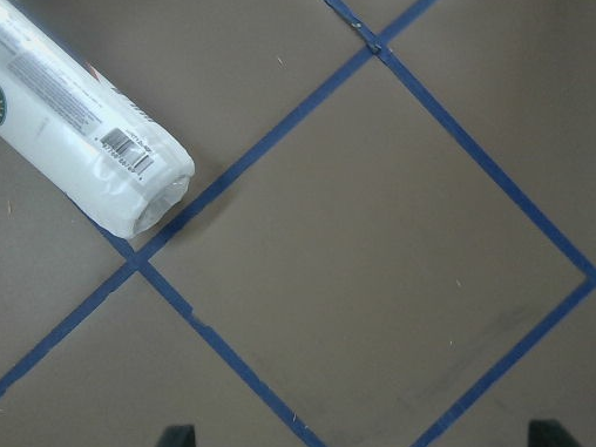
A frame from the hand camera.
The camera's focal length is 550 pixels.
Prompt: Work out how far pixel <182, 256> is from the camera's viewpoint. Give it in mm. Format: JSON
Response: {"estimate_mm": 404}

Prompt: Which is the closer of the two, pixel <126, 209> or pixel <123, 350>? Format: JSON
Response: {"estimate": "pixel <126, 209>"}

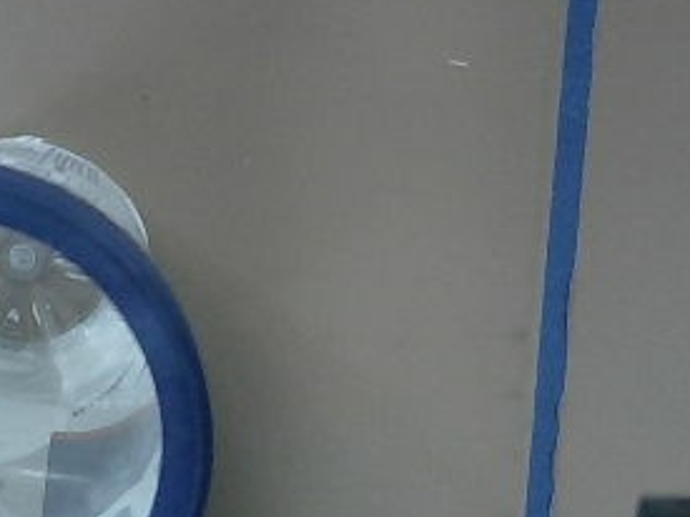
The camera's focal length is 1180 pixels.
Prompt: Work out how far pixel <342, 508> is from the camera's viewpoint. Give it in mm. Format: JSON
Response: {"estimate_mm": 385}

